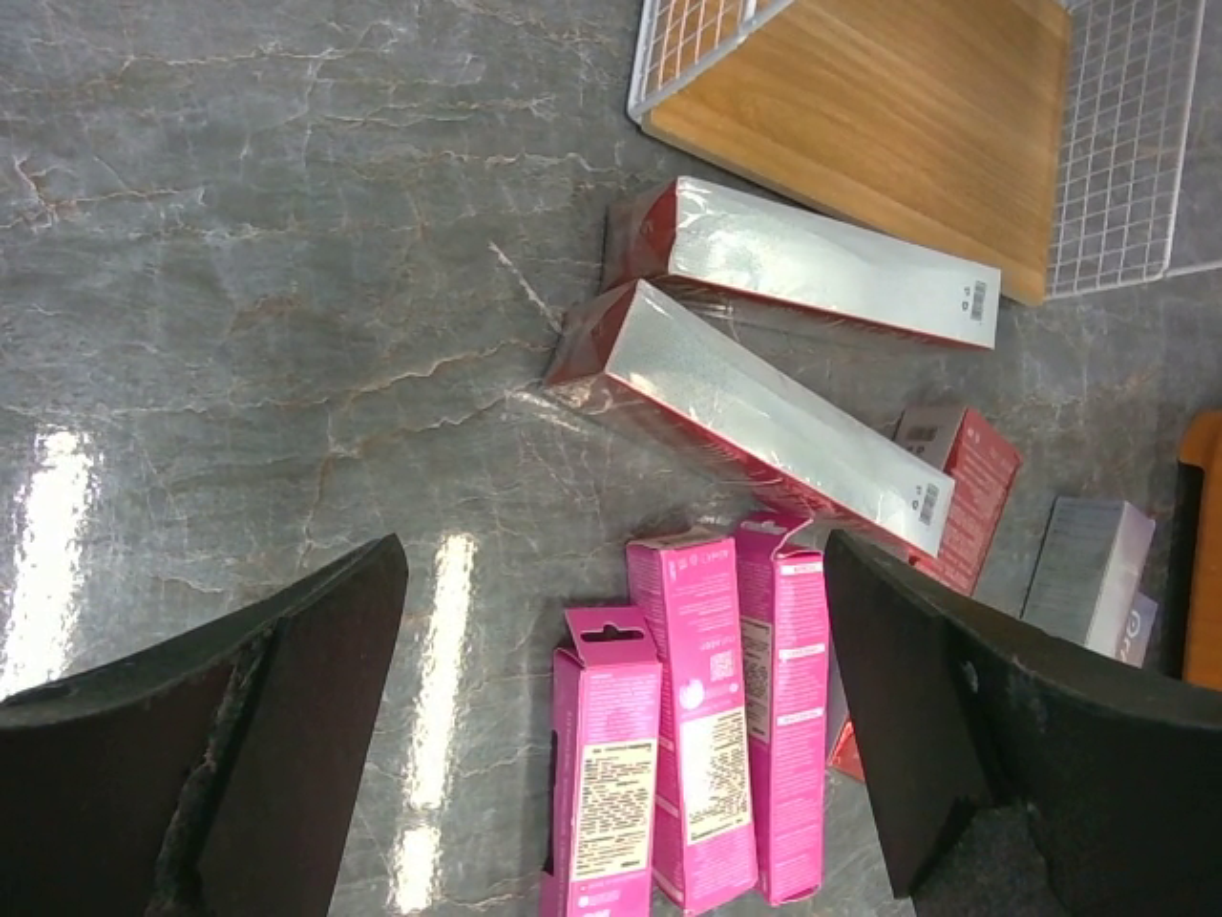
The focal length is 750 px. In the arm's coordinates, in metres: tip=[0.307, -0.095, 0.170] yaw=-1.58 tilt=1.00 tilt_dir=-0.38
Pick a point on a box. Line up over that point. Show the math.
Box: pixel (604, 677)
Going straight down, the gripper lands at: (418, 517)
Offset right in the picture ≈ 0.067 m
Offset up in the picture ≈ -0.063 m
Picture right, in the arm's axes = (cos(yaw), sin(yaw)) = (cos(-1.58), sin(-1.58)) = (-0.009, -1.000)
Picture up, in the arm's axes = (-sin(yaw), cos(yaw)) = (1.000, -0.009)
Move = offset right × picture right + offset up × picture up = 0.067 × (-0.009, -1.000) + (-0.063) × (1.000, -0.009) = (-0.064, -0.066) m
New position = tip + move = (0.307, -0.095) + (-0.064, -0.066) = (0.243, -0.161) m
Distance to move = √((-0.064)² + (-0.066)²) = 0.092 m
Lined up already (within 0.02 m)? 0.092 ≥ 0.02, so no
